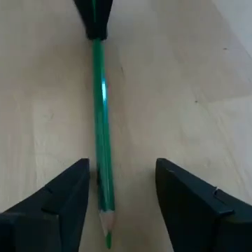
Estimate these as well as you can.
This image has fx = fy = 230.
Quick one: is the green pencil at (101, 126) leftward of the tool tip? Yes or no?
yes
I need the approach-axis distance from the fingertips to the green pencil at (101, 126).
1.5 cm
